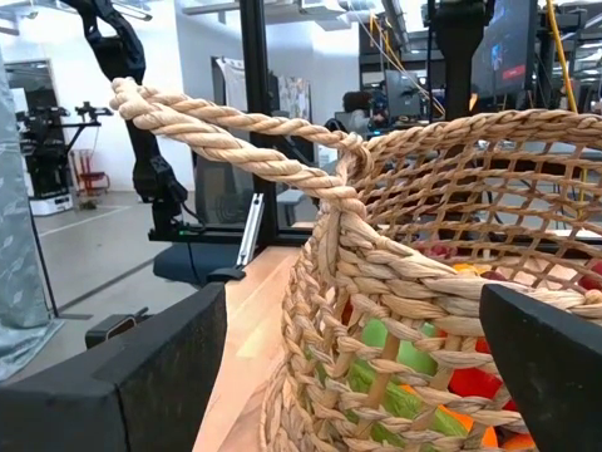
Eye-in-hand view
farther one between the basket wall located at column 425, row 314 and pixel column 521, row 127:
Pixel column 521, row 127
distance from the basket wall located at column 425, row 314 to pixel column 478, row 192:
10 inches
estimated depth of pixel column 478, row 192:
15 inches
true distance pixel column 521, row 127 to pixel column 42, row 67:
219 inches
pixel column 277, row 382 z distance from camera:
15 inches
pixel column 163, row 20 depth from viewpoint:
191 inches
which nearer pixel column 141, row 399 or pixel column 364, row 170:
Pixel column 141, row 399
